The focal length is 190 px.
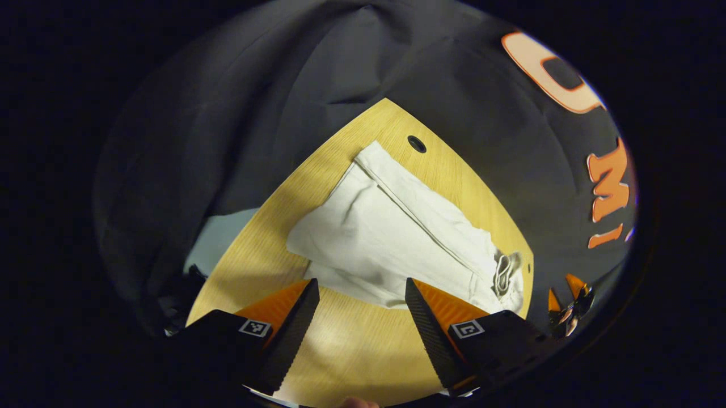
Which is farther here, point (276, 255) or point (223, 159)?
point (223, 159)

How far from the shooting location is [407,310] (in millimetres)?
203

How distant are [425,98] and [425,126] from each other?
109 millimetres

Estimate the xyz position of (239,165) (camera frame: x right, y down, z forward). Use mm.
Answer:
(-397, -157, 472)

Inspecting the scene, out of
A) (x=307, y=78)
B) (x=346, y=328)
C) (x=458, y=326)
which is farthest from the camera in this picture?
(x=307, y=78)

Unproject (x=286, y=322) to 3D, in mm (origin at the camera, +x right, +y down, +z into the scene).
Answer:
(-41, 71, 74)

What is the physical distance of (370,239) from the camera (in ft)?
0.730

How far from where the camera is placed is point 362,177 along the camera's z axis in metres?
0.259

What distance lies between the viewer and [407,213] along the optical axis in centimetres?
27.3

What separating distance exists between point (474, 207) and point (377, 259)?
1.197 ft

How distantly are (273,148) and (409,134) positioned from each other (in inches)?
14.64

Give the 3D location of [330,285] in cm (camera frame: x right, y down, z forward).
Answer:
(-3.3, 9.3, 17.4)

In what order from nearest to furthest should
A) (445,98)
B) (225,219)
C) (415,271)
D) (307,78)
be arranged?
(415,271) → (307,78) → (445,98) → (225,219)

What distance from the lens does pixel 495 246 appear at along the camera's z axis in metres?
0.407

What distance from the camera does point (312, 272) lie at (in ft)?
0.565

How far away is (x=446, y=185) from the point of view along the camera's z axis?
39.2cm

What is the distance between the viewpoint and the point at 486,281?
1.007ft

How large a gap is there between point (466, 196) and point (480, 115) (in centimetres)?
27.5

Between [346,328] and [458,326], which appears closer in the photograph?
[458,326]

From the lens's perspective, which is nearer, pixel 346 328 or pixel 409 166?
pixel 346 328

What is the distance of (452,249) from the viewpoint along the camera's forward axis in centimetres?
29.1

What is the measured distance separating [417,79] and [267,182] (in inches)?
23.80

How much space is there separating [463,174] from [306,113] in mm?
473
